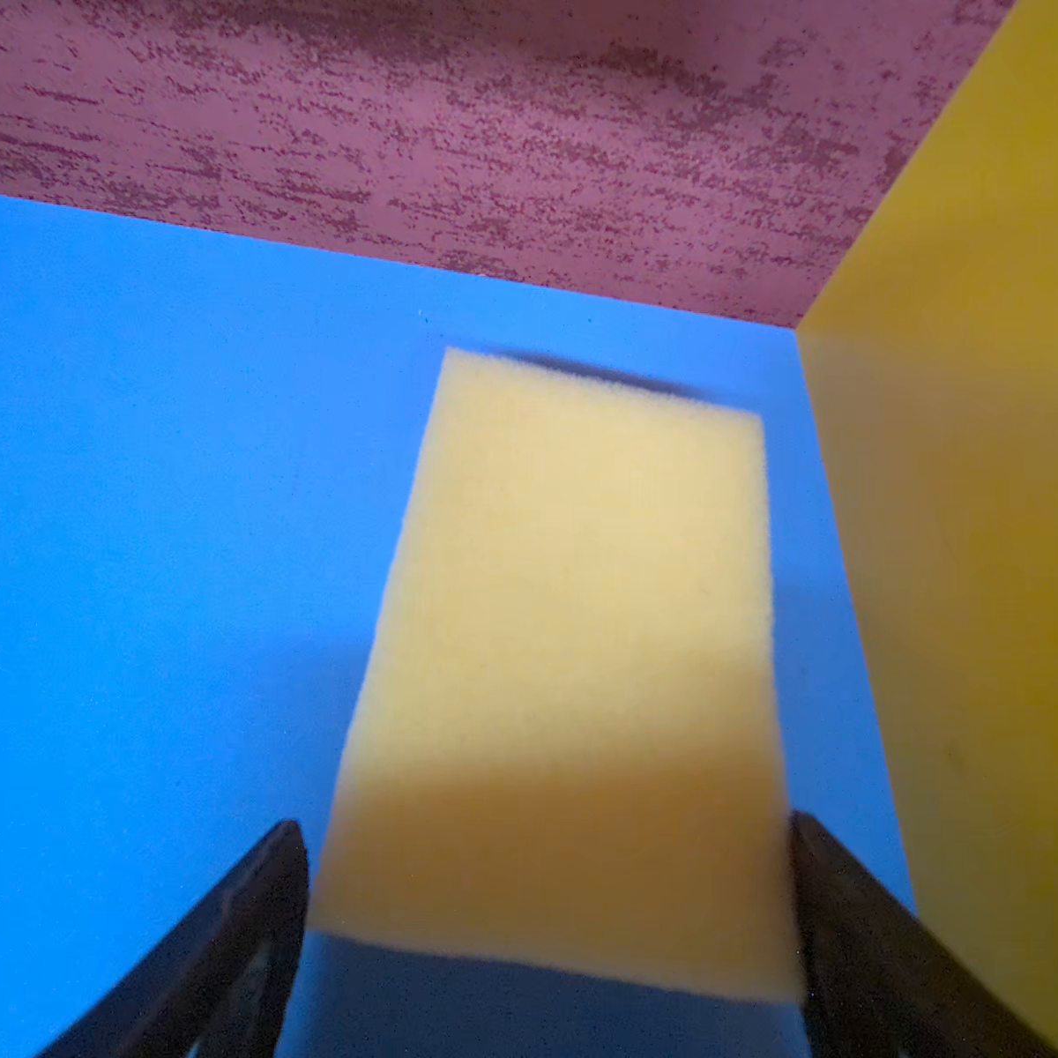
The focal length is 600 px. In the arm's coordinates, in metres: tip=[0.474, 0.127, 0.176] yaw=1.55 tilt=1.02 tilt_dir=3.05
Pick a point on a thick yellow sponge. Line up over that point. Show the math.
Thick yellow sponge: pixel (560, 821)
Going straight down, the gripper lands at: (528, 855)
Error right in the image ≈ 0.004 m
Error up in the image ≈ 0.003 m
Image right, in the arm's axes = (cos(yaw), sin(yaw)) = (cos(1.55), sin(1.55)) = (0.021, 1.000)
Image up, in the arm's axes = (-sin(yaw), cos(yaw)) = (-1.000, 0.021)
Move = error right × image right + error up × image up = 0.004 × (0.021, 1.000) + 0.003 × (-1.000, 0.021) = (-0.003, 0.004) m
New position = tip + move = (0.474, 0.127) + (-0.003, 0.004) = (0.471, 0.131) m
Distance to move = √((-0.003)² + 0.004²) = 0.005 m
Lined up already (within 0.02 m)? 0.005 < 0.02, so yes
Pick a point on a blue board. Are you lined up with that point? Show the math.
Blue board: pixel (61, 435)
Going straight down, the gripper lands at: (528, 855)
Error right in the image ≈ -0.105 m
Error up in the image ≈ 0.079 m
Image right, in the arm's axes = (cos(yaw), sin(yaw)) = (cos(1.55), sin(1.55)) = (0.021, 1.000)
Image up, in the arm's axes = (-sin(yaw), cos(yaw)) = (-1.000, 0.021)
Move = error right × image right + error up × image up = -0.105 × (0.021, 1.000) + 0.079 × (-1.000, 0.021) = (-0.081, -0.103) m
New position = tip + move = (0.474, 0.127) + (-0.081, -0.103) = (0.393, 0.024) m
Distance to move = √((-0.081)² + (-0.103)²) = 0.131 m
Lined up (within 0.02 m)? 0.131 ≥ 0.02, so no
